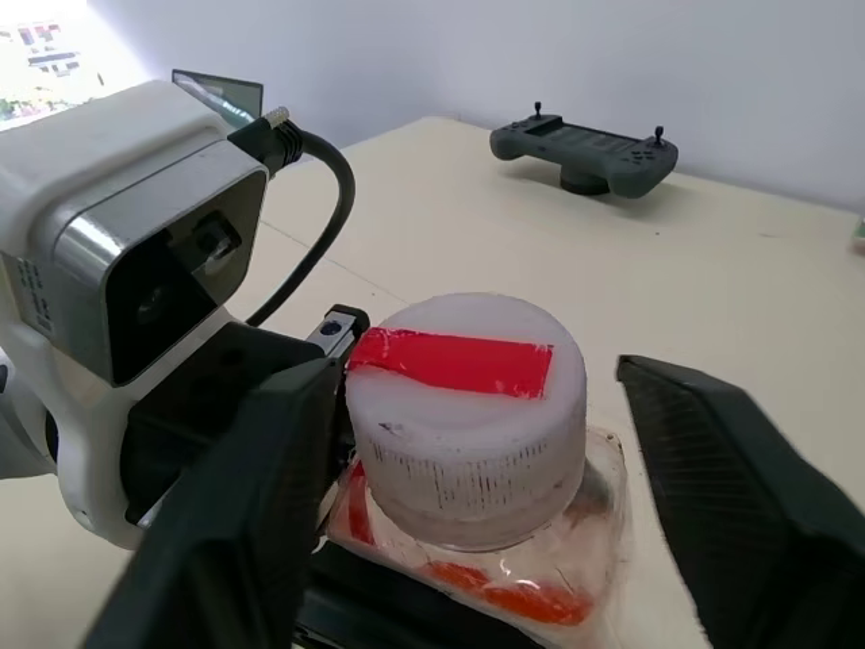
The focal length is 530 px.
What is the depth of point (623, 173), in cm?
52.6
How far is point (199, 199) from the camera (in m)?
0.093
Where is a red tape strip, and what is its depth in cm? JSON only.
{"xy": [481, 365], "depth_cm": 9.5}
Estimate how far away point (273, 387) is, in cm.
8.2
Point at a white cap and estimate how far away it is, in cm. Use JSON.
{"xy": [469, 469], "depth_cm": 8.4}
